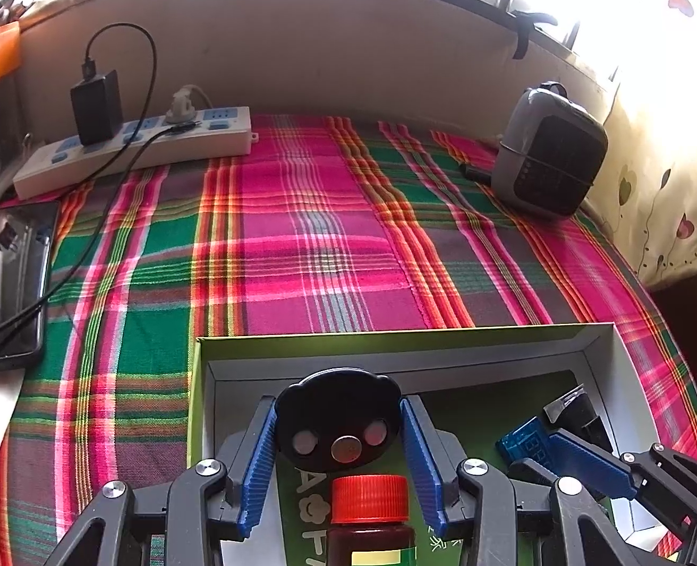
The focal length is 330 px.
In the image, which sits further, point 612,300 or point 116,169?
point 612,300

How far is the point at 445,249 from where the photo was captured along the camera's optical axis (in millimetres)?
231

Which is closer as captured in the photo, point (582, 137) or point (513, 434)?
point (513, 434)

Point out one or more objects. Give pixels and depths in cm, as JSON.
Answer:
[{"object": "pink-and-green plaid cloth", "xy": [317, 256], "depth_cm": 19.6}, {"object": "black charger", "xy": [96, 108], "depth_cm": 19.9}]

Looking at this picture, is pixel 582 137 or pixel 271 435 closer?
pixel 271 435

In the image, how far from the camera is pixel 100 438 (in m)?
0.100

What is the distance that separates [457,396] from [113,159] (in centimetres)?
31.4

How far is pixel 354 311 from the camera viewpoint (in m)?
0.176

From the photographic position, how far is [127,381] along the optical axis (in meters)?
0.121

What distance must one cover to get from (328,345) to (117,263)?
0.146 meters

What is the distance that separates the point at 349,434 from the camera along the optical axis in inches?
4.17

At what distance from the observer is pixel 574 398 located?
0.137m

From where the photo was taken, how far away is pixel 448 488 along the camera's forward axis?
0.066m

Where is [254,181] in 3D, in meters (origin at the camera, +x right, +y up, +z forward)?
(-0.073, 0.081, 0.243)

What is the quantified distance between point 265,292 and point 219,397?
6.4cm

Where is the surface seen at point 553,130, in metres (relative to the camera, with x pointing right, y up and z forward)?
(0.191, 0.149, 0.240)

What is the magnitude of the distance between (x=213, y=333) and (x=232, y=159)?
0.595ft

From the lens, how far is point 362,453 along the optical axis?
0.355 ft
